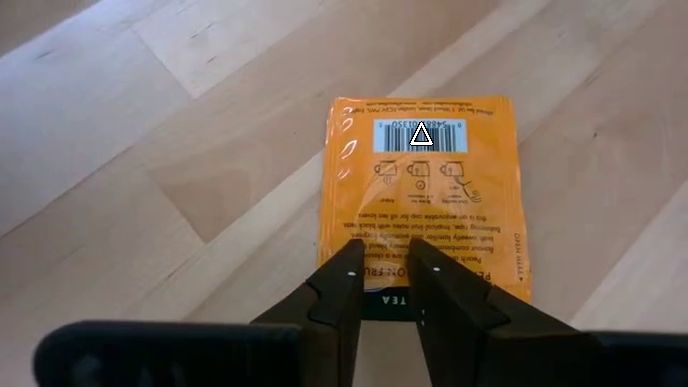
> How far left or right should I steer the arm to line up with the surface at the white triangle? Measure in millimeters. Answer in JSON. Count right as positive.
{"right_mm": 12}
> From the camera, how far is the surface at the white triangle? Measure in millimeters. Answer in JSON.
{"answer_mm": 104}
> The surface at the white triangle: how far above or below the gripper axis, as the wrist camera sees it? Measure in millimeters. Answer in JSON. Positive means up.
{"up_mm": 38}
